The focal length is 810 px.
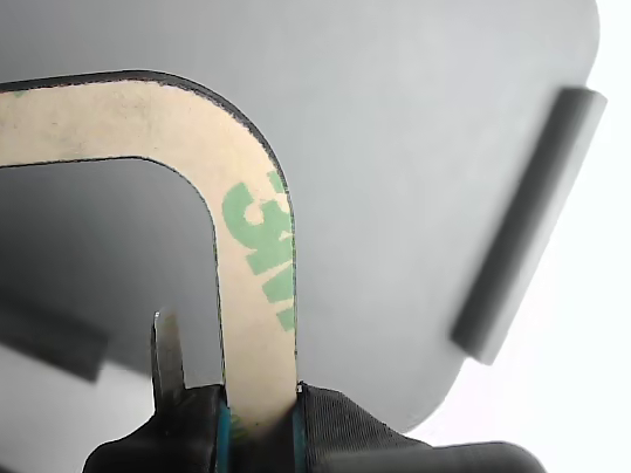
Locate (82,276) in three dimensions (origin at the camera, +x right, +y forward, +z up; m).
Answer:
(-0.070, 0.235, -0.012)

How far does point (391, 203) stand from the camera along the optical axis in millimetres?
244

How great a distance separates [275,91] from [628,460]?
0.759 feet

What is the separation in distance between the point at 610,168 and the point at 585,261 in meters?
0.040

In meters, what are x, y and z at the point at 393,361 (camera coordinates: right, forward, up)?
(0.025, 0.252, -0.039)

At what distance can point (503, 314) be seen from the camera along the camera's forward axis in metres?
0.235

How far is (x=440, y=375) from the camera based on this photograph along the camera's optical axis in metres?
0.255

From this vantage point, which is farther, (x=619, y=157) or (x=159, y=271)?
(x=619, y=157)

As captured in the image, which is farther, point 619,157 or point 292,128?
point 619,157

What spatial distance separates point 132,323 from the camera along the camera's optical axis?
0.239 metres

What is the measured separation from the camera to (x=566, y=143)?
0.768 feet

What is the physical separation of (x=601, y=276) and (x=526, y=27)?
0.122 metres

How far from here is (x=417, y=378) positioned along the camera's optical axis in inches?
9.99

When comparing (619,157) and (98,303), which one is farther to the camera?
(619,157)

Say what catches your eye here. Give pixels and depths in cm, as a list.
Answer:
- holder (389, 98): 24.0 cm

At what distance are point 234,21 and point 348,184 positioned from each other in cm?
6.0

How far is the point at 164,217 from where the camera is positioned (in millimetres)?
235

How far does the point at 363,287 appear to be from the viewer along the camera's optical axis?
247mm
